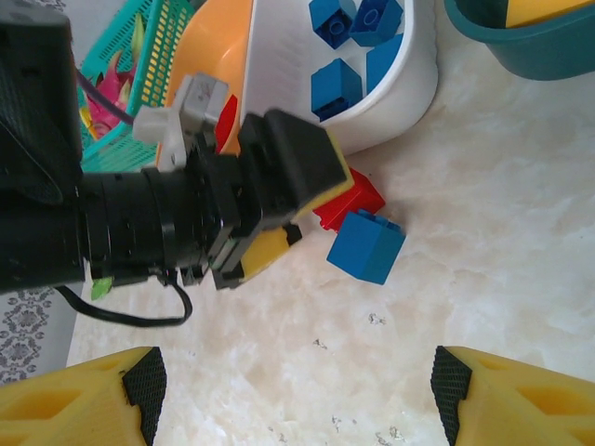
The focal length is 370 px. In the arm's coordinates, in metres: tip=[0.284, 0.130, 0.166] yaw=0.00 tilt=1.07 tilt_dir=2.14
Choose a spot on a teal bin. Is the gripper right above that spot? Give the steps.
Teal bin: at (552, 50)
Where the gripper would land: (499, 367)
Offset right in the image ≈ 0.067 m
Offset up in the image ≈ 0.143 m
Image right, in the arm's axes = (cos(yaw), sin(yaw)) = (cos(0.00), sin(0.00)) = (1.000, 0.000)
Image up, in the arm's axes = (-sin(yaw), cos(yaw)) = (0.000, 1.000)
Move = offset right × image right + offset up × image up = 0.067 × (1.000, 0.000) + 0.143 × (0.000, 1.000) = (0.067, 0.143) m
Goal = tip + move = (0.284, 0.130) + (0.067, 0.143) = (0.351, 0.273) m
Length of the move = √(0.067² + 0.143²) = 0.158 m
Lined up (within 0.02 m)? 0.158 ≥ 0.02, so no
